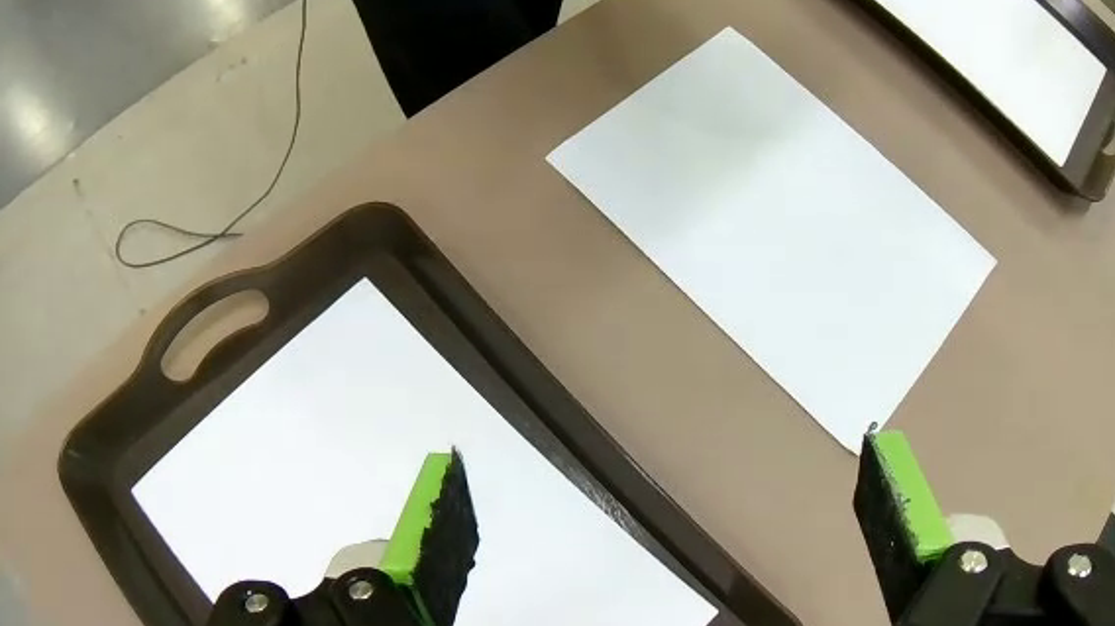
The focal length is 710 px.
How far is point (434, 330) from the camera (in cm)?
42.3
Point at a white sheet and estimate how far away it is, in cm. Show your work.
Pixel: (839, 277)
Edge pixels: (644, 87), (927, 361)
Apparent size = √((927 - 644)² + (361 - 87)²) = 394 px
Actual size ≈ 29.3 cm
Depth = focal length × actual size / apparent size = 710 × 29.3 / 394 = 52.8 cm
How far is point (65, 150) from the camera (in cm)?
131.1
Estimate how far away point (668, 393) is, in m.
0.434
